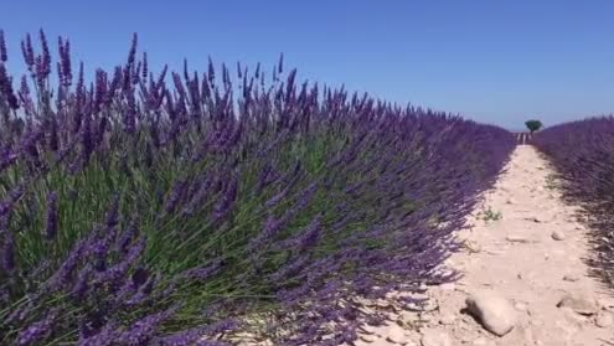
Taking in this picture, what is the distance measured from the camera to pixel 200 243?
69.3 inches

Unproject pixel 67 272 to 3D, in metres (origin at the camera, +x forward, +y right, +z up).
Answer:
(1.00, -0.48, -0.20)

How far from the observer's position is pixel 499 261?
3.53 m

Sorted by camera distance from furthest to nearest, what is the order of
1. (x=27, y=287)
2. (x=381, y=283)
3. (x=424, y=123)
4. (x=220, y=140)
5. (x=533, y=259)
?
(x=424, y=123), (x=533, y=259), (x=381, y=283), (x=220, y=140), (x=27, y=287)

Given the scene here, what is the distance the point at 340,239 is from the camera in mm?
2265

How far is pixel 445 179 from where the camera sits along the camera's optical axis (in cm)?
417

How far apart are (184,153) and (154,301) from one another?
646 mm

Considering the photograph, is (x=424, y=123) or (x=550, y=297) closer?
(x=550, y=297)

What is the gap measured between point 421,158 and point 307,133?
1277 mm

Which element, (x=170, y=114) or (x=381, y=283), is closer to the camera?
(x=170, y=114)

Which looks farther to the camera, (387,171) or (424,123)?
(424,123)

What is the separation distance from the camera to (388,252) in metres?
2.52

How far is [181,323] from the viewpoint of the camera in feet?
5.14

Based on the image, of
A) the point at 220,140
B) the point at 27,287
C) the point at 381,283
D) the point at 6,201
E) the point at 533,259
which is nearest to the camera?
the point at 6,201

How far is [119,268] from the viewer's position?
104cm

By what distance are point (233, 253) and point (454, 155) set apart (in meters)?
3.98

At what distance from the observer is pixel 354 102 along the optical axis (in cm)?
401

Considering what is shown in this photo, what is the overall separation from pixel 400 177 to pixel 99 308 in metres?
2.20

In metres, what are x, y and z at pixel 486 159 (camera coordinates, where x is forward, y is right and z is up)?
(7.45, 2.65, 0.20)

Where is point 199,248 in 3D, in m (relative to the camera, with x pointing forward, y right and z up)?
(1.66, -0.36, -0.25)

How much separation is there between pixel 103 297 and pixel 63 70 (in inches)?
32.0

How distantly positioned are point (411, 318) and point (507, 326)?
44 centimetres

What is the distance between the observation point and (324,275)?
2106mm
